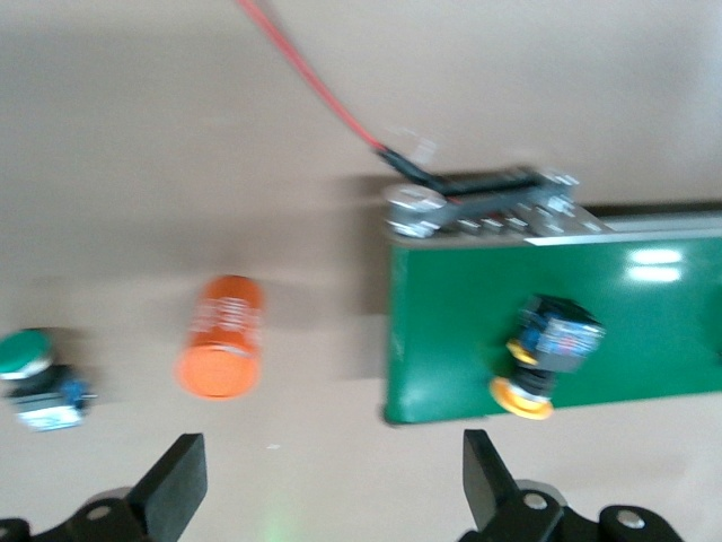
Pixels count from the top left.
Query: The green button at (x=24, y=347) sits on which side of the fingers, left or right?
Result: left
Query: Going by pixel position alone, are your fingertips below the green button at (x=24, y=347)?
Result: yes
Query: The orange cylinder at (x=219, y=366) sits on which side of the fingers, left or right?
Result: left
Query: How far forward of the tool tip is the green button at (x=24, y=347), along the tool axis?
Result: about 14 cm
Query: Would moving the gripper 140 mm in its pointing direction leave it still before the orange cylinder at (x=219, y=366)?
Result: no
